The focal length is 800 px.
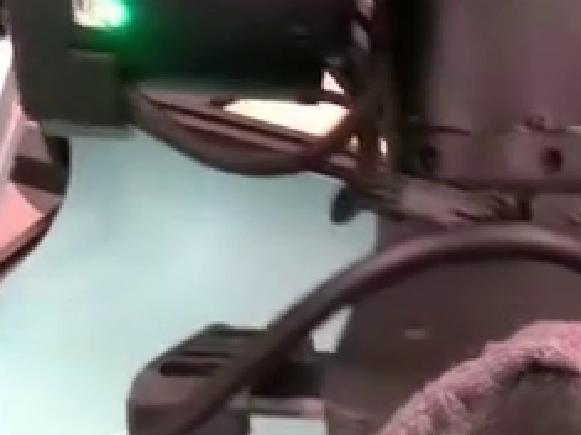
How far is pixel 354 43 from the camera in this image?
0.175m

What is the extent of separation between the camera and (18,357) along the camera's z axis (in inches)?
13.42

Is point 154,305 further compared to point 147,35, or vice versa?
point 154,305

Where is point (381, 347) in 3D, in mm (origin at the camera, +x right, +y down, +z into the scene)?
(19, 27, 166)

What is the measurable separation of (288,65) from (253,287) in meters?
0.190

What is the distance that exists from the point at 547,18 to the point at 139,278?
0.244 metres

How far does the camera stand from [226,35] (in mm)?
171

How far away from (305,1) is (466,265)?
0.062m

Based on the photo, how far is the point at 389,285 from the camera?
16.7 cm

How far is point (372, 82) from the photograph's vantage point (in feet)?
0.611

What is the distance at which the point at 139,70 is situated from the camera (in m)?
0.177

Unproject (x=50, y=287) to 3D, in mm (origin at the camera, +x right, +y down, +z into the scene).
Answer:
(-96, 30, 368)

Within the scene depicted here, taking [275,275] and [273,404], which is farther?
[275,275]

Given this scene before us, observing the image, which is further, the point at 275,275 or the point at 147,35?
the point at 275,275

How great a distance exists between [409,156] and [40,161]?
24.1 centimetres

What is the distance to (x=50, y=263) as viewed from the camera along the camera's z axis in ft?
1.244

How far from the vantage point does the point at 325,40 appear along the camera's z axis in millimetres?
171

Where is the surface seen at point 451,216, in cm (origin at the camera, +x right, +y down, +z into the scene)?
(3.5, 0.0, 17.5)

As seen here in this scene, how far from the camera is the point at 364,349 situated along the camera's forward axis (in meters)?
0.169

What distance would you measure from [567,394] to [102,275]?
1.005ft

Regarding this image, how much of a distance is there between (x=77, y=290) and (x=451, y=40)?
240 millimetres
